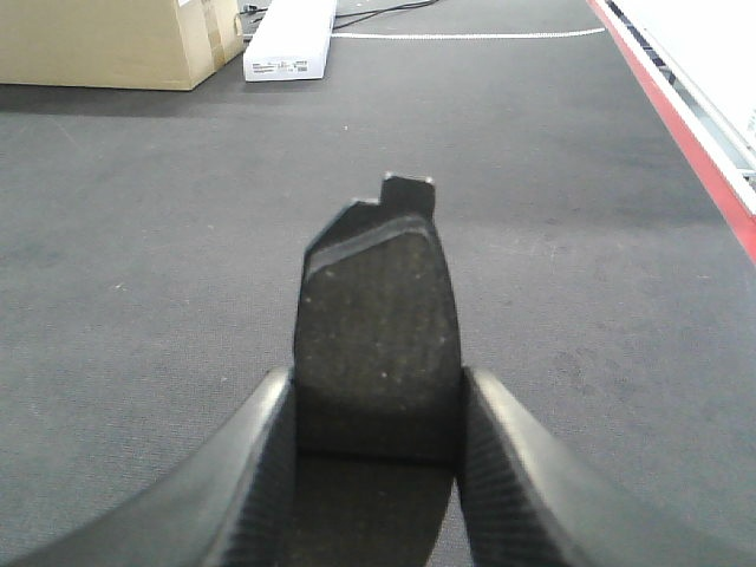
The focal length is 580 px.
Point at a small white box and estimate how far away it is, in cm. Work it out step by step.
Location: (287, 50)
Endpoints: (251, 40), (328, 40)
Apparent size = 328 − 251 = 77 px
Real size ≈ 14.7 cm
Depth = focal length × real size ÷ apparent size = 580 × 14.7 ÷ 77 = 110.7 cm
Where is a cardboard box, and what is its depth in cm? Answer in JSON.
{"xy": [126, 44], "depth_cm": 99.2}
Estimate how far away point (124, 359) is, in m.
0.495
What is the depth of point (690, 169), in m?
0.726
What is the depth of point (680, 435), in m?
0.413
